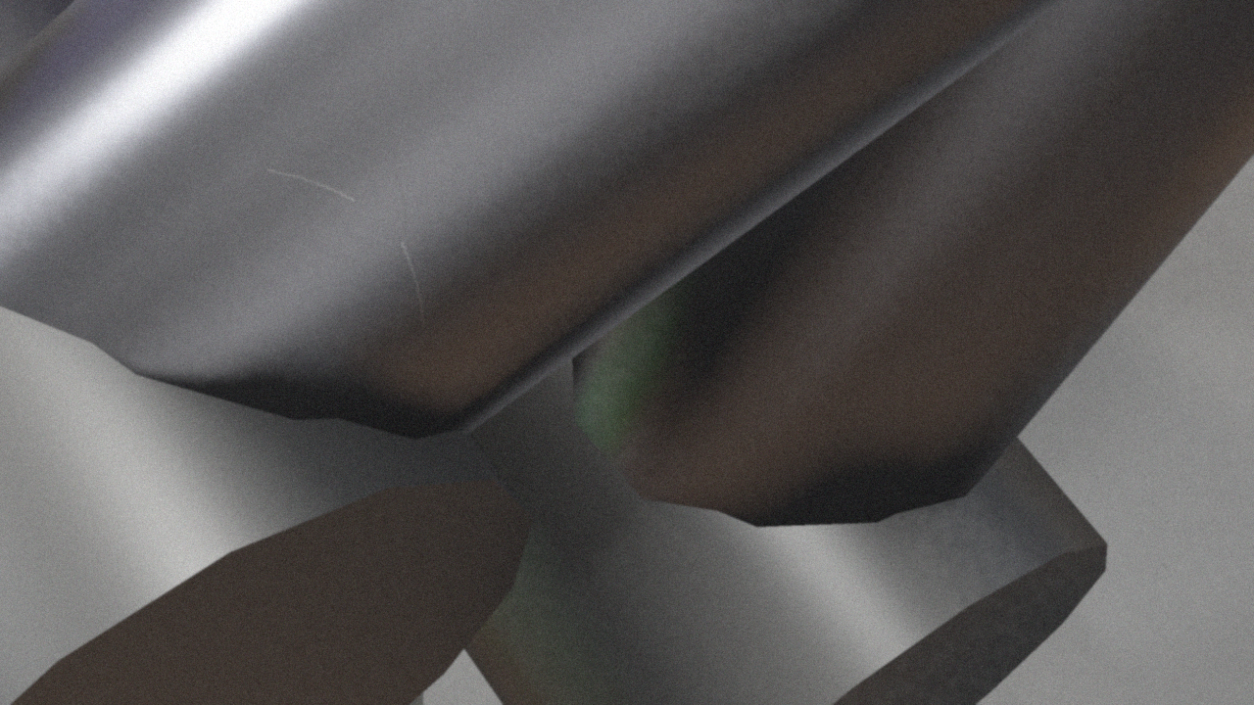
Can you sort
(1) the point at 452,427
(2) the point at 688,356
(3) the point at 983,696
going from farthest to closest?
(3) the point at 983,696
(2) the point at 688,356
(1) the point at 452,427

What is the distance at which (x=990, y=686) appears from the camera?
0.39 metres

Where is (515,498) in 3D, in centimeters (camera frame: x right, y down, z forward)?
(-1.4, 1.9, 27.9)

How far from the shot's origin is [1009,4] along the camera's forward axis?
8.98 inches

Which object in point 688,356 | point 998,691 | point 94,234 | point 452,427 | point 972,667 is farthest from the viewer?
point 998,691

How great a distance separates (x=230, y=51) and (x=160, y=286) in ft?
0.09

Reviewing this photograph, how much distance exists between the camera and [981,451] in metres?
0.31

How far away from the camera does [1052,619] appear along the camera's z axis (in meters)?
0.37

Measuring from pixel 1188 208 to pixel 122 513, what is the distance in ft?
0.45

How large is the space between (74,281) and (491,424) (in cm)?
10.0

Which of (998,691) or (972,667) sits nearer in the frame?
(972,667)

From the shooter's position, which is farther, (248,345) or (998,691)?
(998,691)

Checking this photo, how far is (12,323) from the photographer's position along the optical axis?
0.809 ft

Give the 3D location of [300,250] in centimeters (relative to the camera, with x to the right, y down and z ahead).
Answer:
(-3.6, -1.1, 23.6)

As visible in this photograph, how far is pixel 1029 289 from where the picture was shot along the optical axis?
0.28m

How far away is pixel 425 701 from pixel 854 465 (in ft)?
0.62

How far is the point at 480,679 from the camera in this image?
1.549ft

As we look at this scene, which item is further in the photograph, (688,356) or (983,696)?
(983,696)

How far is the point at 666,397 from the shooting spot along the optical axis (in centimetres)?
31.1

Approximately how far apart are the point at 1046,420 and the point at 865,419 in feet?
0.81

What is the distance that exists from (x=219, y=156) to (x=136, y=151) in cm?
1.1

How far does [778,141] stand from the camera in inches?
9.24

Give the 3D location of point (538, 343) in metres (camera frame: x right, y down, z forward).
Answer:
(-0.010, -0.001, 0.251)
